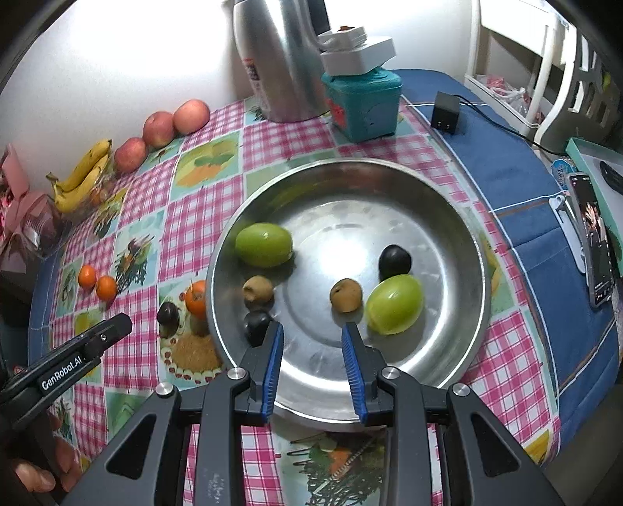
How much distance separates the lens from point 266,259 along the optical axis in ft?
0.658

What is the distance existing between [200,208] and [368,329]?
243 mm

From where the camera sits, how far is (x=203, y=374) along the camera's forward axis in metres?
0.193

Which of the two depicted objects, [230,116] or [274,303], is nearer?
[274,303]

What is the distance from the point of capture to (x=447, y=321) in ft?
0.552

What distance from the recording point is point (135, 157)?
349mm

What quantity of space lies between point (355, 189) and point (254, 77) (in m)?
0.230

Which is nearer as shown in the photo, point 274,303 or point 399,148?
point 274,303

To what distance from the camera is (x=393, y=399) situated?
65 mm

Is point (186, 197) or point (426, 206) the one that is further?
point (186, 197)

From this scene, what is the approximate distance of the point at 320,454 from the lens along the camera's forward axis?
0.142 meters

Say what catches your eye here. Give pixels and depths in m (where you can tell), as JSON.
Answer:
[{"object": "phone", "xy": [594, 249]}, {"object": "teal box", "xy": [362, 101], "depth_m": 0.213}, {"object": "steel bowl", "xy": [389, 187], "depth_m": 0.216}]

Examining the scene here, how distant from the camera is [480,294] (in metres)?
0.149

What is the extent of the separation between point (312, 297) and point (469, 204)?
0.642ft

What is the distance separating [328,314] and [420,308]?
0.252 ft

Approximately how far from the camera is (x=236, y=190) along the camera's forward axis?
275 millimetres

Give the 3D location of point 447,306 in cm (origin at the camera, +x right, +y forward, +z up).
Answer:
(11.5, 17.5, -3.2)

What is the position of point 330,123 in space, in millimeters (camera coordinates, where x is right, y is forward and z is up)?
(29, 300, 210)
